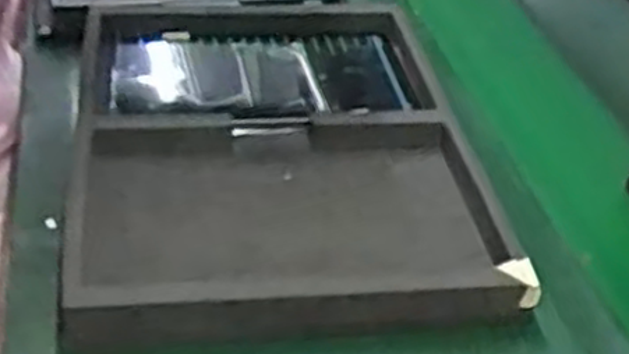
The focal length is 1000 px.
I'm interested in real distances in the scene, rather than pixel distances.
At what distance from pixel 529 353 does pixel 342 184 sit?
0.205 m

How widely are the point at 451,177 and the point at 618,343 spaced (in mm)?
184

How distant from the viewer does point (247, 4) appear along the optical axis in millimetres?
969

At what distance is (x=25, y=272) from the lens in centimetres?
64.1

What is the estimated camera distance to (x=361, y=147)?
0.789 meters

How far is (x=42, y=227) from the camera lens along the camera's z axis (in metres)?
0.697

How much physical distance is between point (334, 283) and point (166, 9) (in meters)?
0.440

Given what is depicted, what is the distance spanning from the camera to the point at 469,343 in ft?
2.031

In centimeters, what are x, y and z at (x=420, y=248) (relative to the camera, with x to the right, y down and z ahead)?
(7.3, 4.9, 67.9)

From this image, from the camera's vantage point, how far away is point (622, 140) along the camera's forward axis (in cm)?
103.4

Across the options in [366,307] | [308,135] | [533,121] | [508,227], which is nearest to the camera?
[366,307]

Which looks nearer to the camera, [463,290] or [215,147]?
[463,290]

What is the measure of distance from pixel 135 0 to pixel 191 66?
0.286 feet

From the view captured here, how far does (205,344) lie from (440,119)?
0.976ft

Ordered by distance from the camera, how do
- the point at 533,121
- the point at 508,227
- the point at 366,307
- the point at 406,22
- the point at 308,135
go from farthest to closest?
the point at 533,121 → the point at 406,22 → the point at 308,135 → the point at 508,227 → the point at 366,307

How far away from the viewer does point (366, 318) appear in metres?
0.615

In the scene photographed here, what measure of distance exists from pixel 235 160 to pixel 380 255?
0.510ft

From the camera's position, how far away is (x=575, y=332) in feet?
2.092

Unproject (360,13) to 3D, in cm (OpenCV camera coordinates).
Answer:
(4.4, -15.5, 95.0)

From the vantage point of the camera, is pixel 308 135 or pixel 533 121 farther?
pixel 533 121

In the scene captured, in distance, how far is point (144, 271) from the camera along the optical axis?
62.4cm

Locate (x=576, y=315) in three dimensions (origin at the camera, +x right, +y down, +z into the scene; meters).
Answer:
(0.176, 0.093, 0.657)

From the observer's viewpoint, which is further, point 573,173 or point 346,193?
point 573,173
